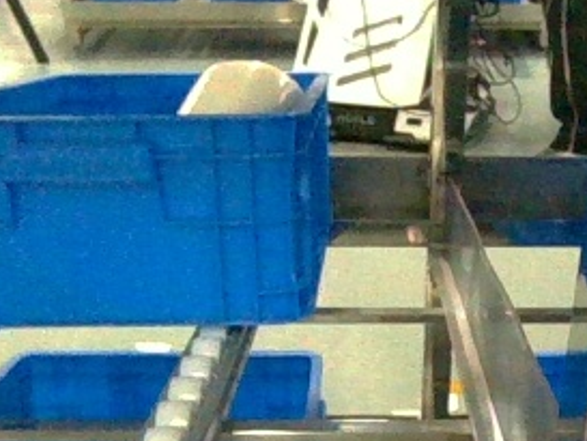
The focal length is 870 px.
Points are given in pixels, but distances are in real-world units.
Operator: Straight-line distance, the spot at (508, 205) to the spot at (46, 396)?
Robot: 68.0 centimetres
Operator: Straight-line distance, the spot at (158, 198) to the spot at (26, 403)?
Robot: 67.2 centimetres
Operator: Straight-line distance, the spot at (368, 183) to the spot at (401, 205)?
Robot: 4.8 centimetres
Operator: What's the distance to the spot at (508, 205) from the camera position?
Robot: 107.2 centimetres
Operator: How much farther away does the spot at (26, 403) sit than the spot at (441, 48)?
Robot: 24.4 centimetres
